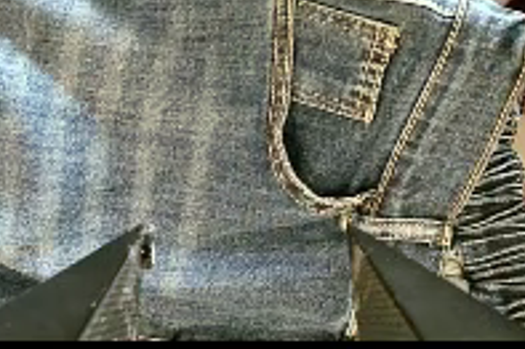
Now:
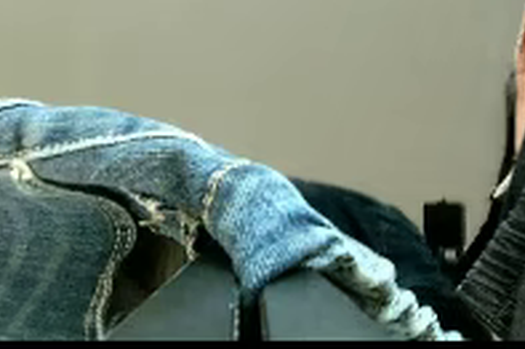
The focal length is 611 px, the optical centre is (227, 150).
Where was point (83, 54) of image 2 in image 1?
out of view
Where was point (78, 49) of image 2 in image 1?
out of view
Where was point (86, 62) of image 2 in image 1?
out of view
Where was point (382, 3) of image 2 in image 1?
out of view
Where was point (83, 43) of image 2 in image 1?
out of view
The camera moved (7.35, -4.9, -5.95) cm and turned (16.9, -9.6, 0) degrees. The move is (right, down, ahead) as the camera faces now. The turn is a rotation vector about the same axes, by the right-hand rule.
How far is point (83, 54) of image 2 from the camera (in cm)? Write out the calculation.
Same point in image 1: out of view, so can't triangulate
Depth: about 36.8 cm
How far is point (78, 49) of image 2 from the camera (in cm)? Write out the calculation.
Same point in image 1: out of view, so can't triangulate
Depth: about 36.9 cm
